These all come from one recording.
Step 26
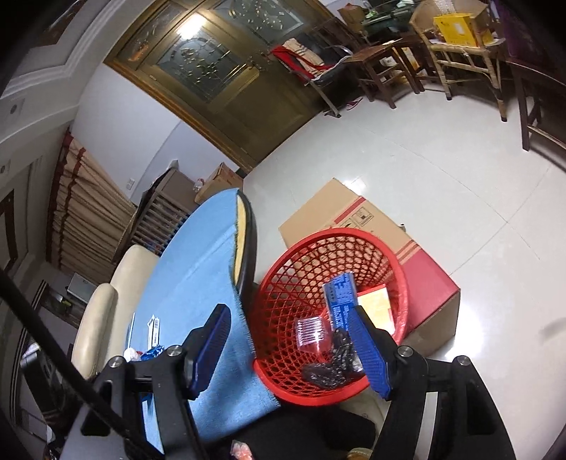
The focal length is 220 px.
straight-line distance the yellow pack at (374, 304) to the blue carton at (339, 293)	6.2 cm
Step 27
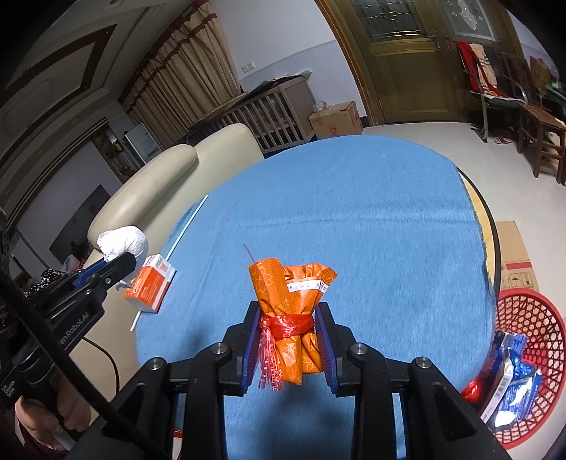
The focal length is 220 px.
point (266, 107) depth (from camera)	183.4 cm
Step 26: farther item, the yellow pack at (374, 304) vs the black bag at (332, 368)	the yellow pack
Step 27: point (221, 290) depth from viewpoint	38.9 cm
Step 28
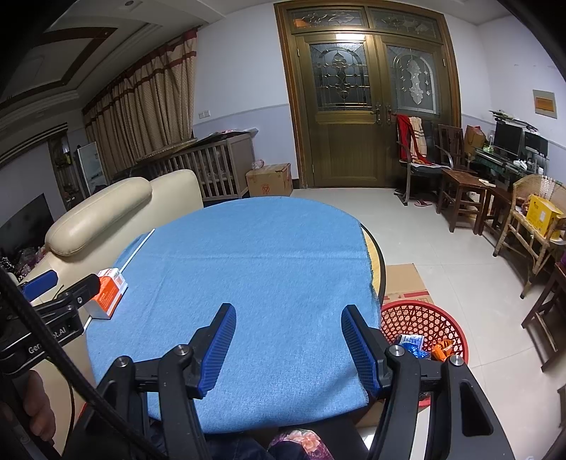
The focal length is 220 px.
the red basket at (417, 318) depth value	41.5 cm
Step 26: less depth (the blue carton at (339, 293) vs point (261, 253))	the blue carton at (339, 293)
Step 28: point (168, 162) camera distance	219.8 cm
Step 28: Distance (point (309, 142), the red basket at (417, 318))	256.6 cm
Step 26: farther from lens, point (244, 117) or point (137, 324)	point (244, 117)
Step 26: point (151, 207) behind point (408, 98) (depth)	74.2 cm
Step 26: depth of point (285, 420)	24.4 cm
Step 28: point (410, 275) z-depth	65.7 cm
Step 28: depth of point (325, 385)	26.4 cm
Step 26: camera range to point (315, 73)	171.1 cm
